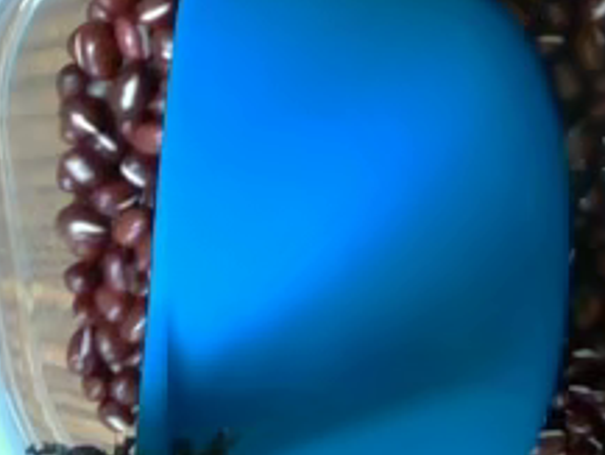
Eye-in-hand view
Query: Which is closest to the camera between the point at (305, 411) and the point at (34, 115)?
(A) the point at (34, 115) (B) the point at (305, 411)
Result: B
Query: what is distance of the point at (589, 79) to the camera
(A) 135 millimeters (B) 278 millimeters (C) 65 millimeters (D) 32 millimeters
Result: A
Query: The point at (464, 249) is how far from the camera?
(A) 110 millimeters (B) 240 millimeters (C) 522 millimeters (D) 51 millimeters
Result: A
Query: What distance is the point at (255, 174) from the camera at?
(A) 102 millimeters (B) 191 millimeters
Result: A
Query: Q: distance between the point at (464, 249) and the point at (255, 174)?
(A) 27 millimeters (B) 12 millimeters
Result: A
